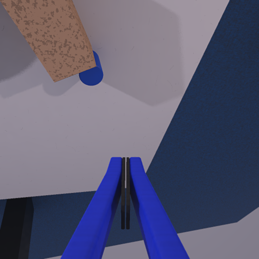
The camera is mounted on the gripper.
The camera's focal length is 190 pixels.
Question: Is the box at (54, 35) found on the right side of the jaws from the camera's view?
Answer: no

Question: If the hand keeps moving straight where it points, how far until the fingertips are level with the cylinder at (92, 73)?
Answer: Still 134 mm.

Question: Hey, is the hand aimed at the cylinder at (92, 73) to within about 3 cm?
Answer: no

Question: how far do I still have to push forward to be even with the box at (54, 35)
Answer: Around 96 mm to go.

